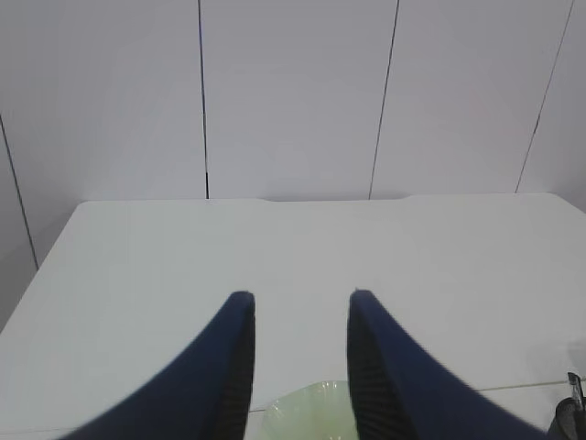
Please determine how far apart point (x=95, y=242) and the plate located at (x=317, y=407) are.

20.2in

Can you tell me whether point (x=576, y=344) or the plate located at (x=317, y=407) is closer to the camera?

the plate located at (x=317, y=407)

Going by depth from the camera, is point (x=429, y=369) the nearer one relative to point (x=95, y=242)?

yes

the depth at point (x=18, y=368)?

21.8in

